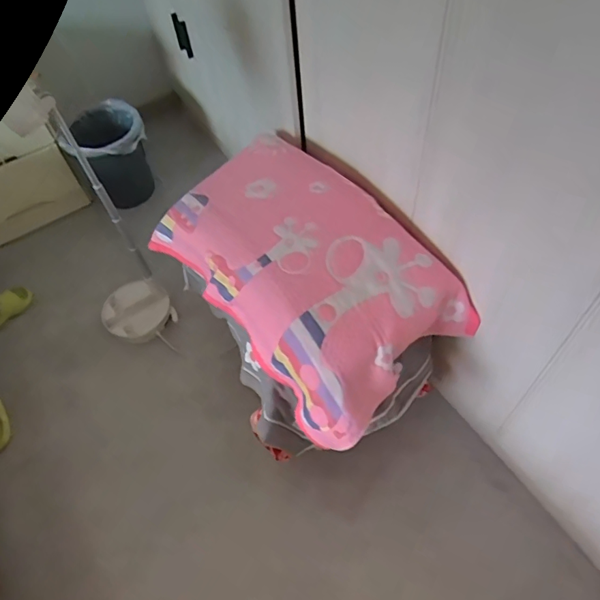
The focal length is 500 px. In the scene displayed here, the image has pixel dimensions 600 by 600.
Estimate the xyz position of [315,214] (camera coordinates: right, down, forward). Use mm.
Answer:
(30, -170, 987)

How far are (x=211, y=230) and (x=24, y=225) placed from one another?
1.028 m

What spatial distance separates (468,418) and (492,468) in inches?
5.14

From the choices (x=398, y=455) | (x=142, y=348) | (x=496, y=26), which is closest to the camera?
(x=496, y=26)

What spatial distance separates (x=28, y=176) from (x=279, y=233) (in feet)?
3.581

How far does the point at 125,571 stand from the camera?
1171mm

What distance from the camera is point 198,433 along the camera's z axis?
4.498ft

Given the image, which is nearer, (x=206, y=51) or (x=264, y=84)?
(x=264, y=84)

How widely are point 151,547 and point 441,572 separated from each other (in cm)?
70.2

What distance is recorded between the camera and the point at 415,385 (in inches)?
44.68

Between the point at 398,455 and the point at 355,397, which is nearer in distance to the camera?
the point at 355,397

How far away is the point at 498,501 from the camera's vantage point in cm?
120.7

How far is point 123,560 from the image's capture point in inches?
46.69

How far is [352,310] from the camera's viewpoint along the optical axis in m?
0.887

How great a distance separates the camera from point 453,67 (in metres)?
0.685

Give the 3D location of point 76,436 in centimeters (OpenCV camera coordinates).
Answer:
(-60.5, 36.9, 134.2)

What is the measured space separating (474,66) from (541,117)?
11.8 cm

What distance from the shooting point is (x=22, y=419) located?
4.542 ft

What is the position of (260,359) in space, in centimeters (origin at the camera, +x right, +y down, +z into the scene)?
(-7.8, 11.7, 97.5)

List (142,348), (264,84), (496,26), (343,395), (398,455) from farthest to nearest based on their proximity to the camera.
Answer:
(142,348) → (398,455) → (264,84) → (343,395) → (496,26)

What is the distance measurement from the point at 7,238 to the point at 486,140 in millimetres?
1586

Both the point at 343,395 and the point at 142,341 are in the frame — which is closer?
the point at 343,395

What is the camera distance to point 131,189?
1.756 m
